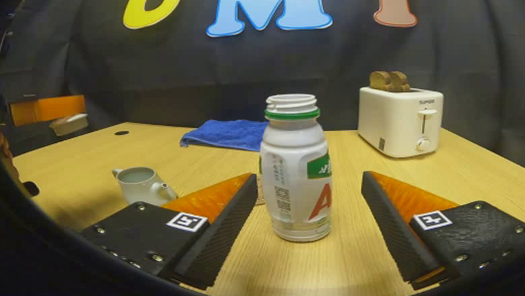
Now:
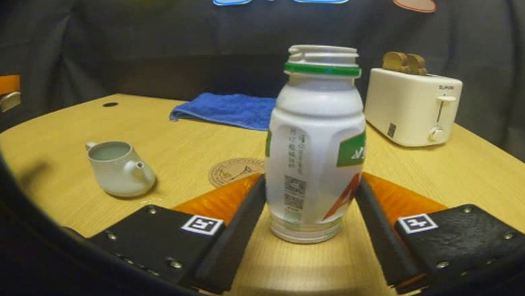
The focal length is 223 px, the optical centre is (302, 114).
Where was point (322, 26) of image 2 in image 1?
[310, 50]
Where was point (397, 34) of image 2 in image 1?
[382, 51]
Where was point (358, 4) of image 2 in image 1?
[341, 25]
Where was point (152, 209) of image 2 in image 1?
on the gripper
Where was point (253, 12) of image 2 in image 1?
[244, 42]
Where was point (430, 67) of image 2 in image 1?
[416, 81]
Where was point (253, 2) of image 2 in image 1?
[243, 32]
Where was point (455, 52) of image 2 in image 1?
[440, 62]
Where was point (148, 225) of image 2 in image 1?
on the gripper
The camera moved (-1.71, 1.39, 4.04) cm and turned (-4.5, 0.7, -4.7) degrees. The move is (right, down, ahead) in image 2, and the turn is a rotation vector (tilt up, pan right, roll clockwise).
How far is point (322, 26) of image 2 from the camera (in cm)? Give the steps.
Match in image 1: (310, 50)
Lens distortion: too large to triangulate
Depth by eye: about 49.9 cm
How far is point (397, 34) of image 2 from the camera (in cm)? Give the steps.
Match in image 1: (382, 51)
Lens distortion: too large to triangulate
Depth by eye: about 50.2 cm
